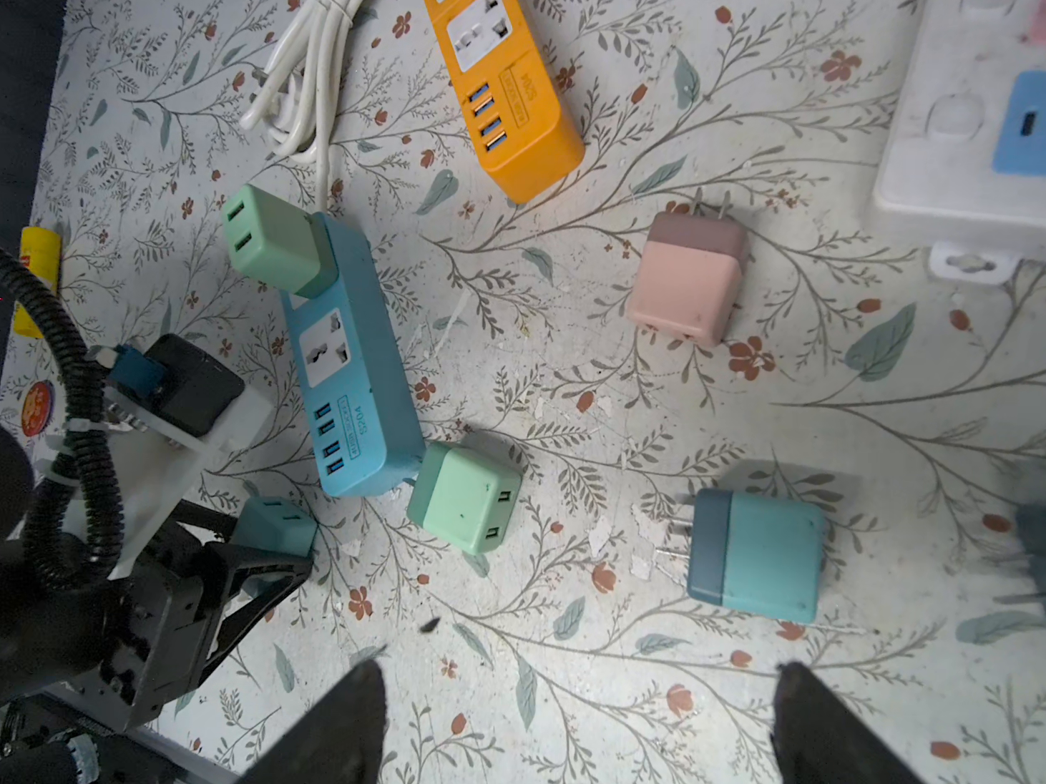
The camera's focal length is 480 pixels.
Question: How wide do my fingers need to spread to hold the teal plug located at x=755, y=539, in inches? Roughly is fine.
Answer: 2 in wide.

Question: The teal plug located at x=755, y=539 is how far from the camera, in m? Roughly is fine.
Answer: Estimated at 0.18 m.

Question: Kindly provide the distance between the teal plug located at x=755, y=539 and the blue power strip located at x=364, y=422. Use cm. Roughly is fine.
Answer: My estimate is 20 cm.

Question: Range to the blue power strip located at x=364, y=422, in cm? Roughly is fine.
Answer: The camera is 26 cm from the blue power strip located at x=364, y=422.

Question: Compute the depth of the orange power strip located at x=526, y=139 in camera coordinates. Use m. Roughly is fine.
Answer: Maybe 0.24 m.

